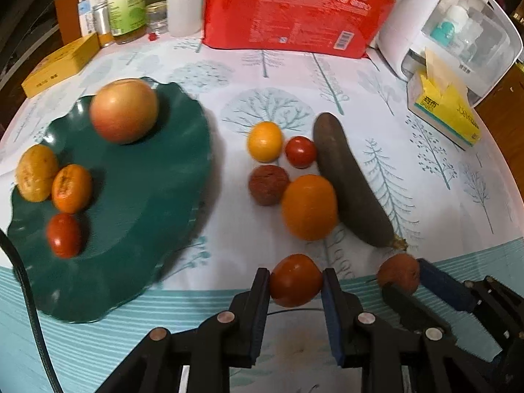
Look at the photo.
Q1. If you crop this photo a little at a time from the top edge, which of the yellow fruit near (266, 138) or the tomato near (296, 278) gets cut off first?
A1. the yellow fruit

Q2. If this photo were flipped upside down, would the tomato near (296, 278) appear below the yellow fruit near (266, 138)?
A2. no

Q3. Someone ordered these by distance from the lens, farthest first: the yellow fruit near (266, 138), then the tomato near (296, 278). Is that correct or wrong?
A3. correct

